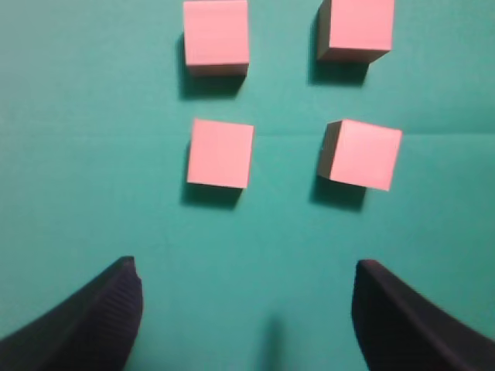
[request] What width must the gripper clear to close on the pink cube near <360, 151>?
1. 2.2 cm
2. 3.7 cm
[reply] 2.
